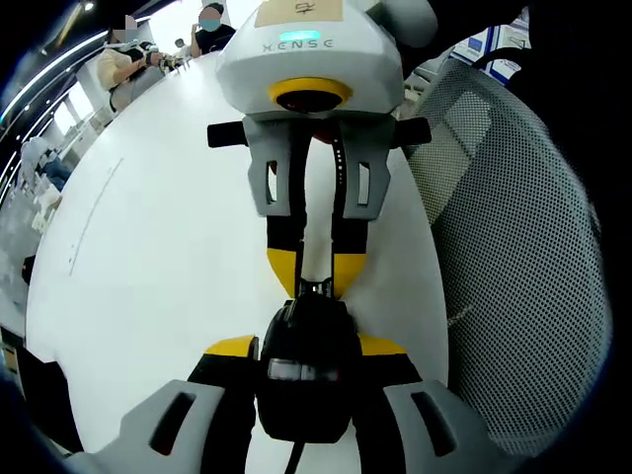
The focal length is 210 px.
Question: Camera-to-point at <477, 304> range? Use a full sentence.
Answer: Relative to the camera, the point at <477, 304> sits at a depth of 14.9 cm.

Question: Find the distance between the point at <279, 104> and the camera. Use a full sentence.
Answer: In this image, the depth of the point at <279, 104> is roughly 6.3 cm.

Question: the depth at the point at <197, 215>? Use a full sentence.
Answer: From where the picture was taken, the point at <197, 215> is about 21.4 cm away.

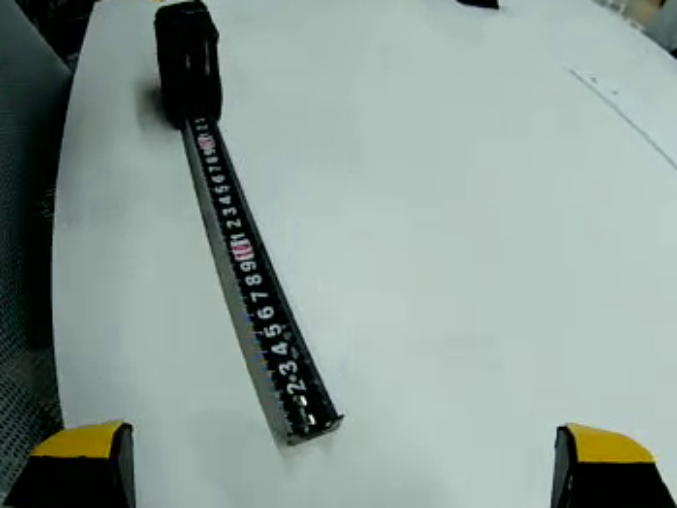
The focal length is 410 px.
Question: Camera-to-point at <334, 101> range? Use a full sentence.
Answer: Relative to the camera, the point at <334, 101> sits at a depth of 31.9 cm.

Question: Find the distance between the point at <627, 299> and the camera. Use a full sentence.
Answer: In this image, the depth of the point at <627, 299> is roughly 23.1 cm.

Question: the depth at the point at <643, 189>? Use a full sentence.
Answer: From where the picture was taken, the point at <643, 189> is about 30.8 cm away.

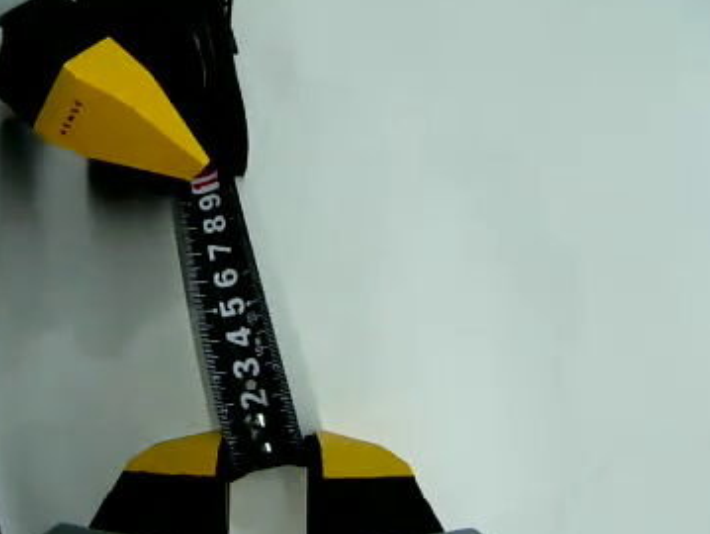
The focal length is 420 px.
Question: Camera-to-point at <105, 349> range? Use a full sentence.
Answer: Relative to the camera, the point at <105, 349> sits at a depth of 12.8 cm.

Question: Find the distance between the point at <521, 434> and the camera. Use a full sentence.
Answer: In this image, the depth of the point at <521, 434> is roughly 13.8 cm.

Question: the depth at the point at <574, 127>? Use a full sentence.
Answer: From where the picture was taken, the point at <574, 127> is about 18.3 cm away.

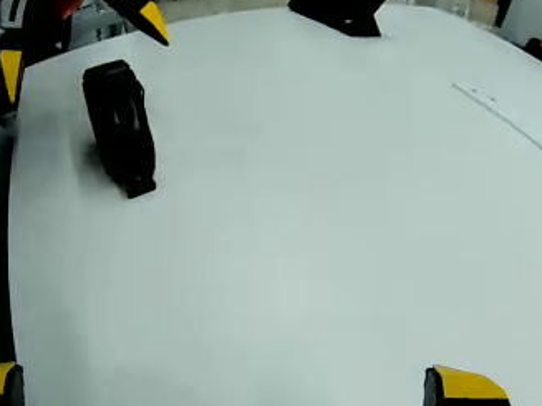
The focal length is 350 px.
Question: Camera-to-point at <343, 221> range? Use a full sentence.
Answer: Relative to the camera, the point at <343, 221> sits at a depth of 25.4 cm.

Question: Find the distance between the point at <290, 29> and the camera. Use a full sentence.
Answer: In this image, the depth of the point at <290, 29> is roughly 57.6 cm.

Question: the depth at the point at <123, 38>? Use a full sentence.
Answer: From where the picture was taken, the point at <123, 38> is about 53.3 cm away.

